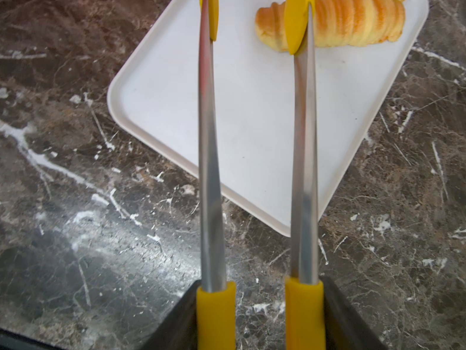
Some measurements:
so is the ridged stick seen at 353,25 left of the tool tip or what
No.
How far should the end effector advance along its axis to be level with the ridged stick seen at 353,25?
23.6 centimetres.
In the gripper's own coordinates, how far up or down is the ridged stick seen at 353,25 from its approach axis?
13.2 centimetres up.
